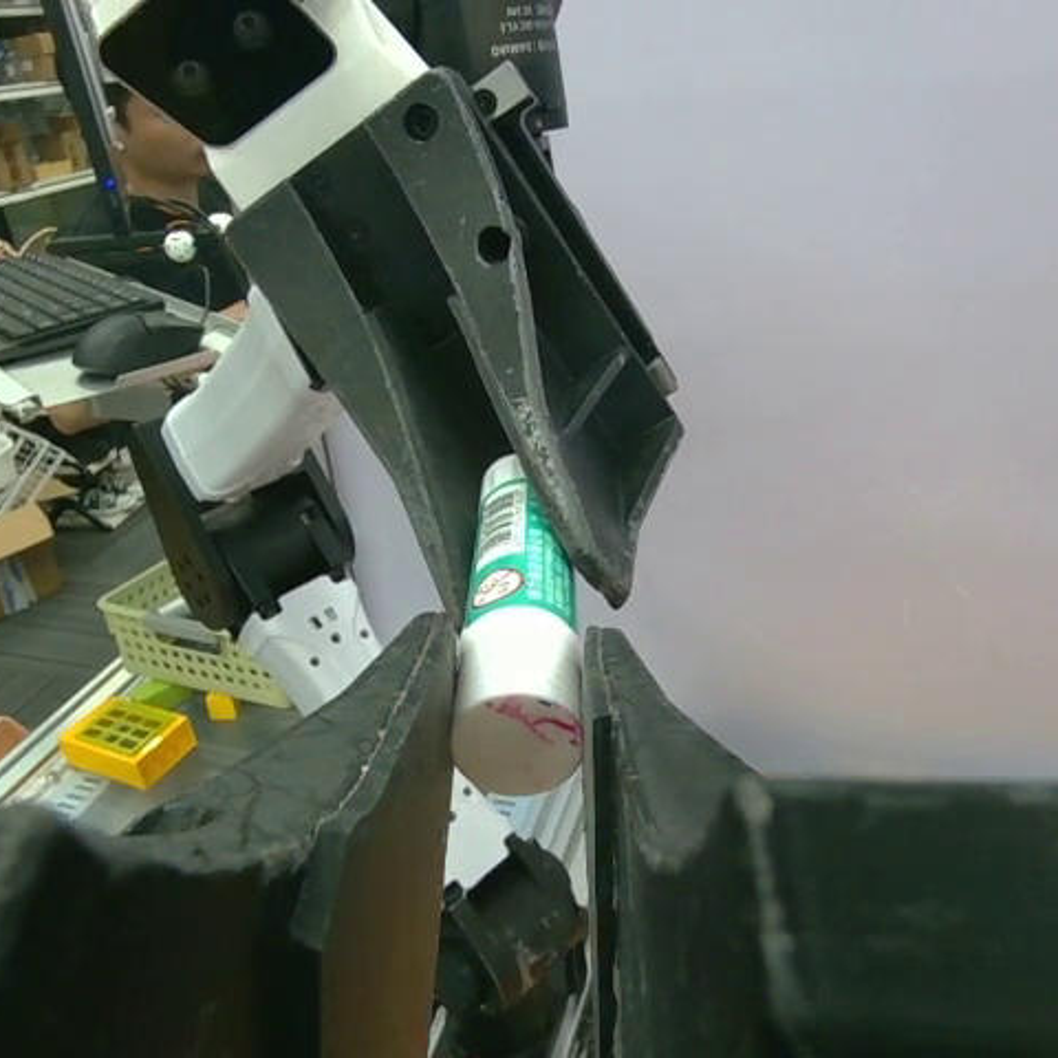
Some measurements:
how wide would u say the glue stick is
1. 1.7cm
2. 4.8cm
3. 2.9cm
1.
Estimate the distance between the camera and the glue stick.
1. 13.8cm
2. 26.0cm
3. 48.7cm
4. 7.4cm
1.
